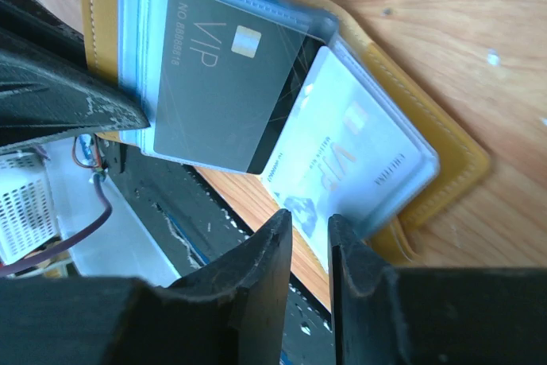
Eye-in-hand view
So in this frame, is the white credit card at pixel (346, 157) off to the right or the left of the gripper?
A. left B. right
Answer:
B
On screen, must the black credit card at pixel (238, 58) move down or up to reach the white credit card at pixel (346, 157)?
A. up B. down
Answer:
B
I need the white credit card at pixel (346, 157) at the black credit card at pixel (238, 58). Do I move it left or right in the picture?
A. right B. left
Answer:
B
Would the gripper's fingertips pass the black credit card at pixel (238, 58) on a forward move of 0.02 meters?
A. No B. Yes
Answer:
A
